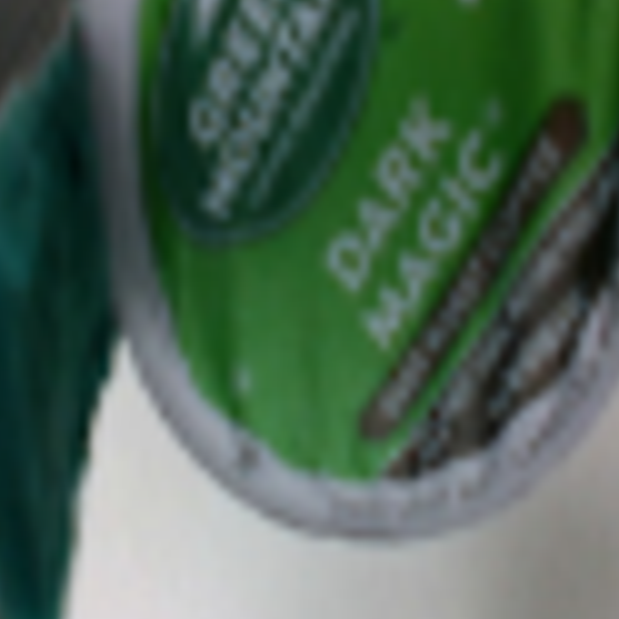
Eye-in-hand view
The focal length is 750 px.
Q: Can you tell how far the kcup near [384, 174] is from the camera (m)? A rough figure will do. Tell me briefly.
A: 0.08m, roughly.
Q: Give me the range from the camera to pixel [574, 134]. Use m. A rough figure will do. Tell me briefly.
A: Roughly 0.09m.
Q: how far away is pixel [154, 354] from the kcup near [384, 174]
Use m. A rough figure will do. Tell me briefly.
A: Estimated: 0.04m.
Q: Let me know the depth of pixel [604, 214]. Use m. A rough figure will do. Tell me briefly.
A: Looks like 0.09m.
